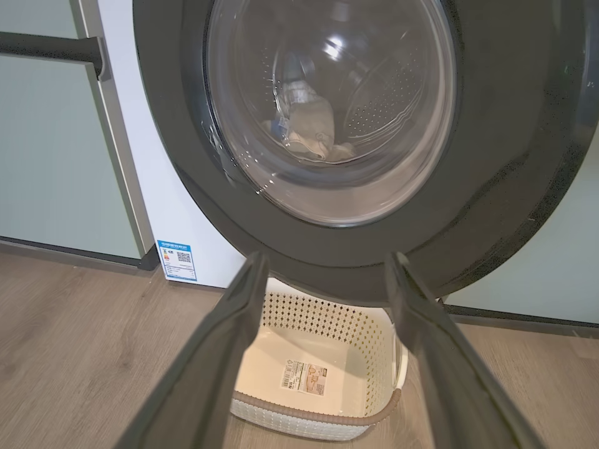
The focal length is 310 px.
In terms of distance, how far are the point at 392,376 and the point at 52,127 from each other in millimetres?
642

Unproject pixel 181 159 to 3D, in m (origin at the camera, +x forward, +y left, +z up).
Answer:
(0.453, 0.168, 0.094)

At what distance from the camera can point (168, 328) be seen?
646 mm

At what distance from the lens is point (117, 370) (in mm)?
579

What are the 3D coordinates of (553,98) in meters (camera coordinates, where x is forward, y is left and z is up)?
(0.179, -0.167, 0.083)

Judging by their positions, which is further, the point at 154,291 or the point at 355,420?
the point at 154,291

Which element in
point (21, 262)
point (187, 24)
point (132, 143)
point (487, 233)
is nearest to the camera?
point (487, 233)

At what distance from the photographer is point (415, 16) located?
32.3 cm

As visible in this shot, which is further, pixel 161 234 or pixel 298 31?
pixel 161 234

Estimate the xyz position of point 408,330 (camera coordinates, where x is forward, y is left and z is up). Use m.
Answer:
(0.076, -0.028, -0.027)

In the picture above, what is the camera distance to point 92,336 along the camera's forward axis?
24.79 inches

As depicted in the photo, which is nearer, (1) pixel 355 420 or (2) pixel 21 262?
(1) pixel 355 420

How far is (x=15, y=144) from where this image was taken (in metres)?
0.527

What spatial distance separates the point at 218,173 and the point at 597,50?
1.396 feet

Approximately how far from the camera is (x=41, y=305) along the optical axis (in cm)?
68.1

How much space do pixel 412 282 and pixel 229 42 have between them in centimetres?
40.4

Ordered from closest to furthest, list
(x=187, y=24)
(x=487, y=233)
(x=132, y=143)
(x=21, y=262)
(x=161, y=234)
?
1. (x=487, y=233)
2. (x=187, y=24)
3. (x=132, y=143)
4. (x=161, y=234)
5. (x=21, y=262)

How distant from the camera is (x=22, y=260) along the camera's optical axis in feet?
2.544

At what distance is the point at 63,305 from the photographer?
0.682 meters

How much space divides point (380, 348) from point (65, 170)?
617mm

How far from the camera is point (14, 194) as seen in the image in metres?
0.602

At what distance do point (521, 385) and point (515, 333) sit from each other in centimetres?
13.4

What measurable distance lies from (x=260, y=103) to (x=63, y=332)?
59.5 centimetres
